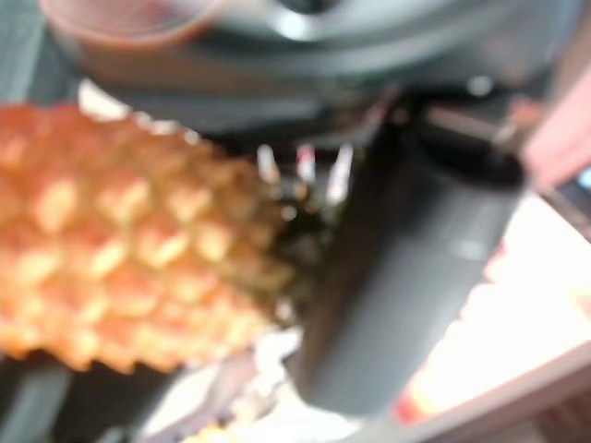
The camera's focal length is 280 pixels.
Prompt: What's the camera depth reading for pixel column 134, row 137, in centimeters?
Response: 8.1

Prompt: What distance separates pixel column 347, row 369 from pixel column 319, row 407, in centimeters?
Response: 2.2

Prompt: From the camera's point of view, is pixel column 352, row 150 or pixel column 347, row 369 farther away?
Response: pixel column 352, row 150

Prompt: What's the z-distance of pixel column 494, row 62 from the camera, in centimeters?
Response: 4.7

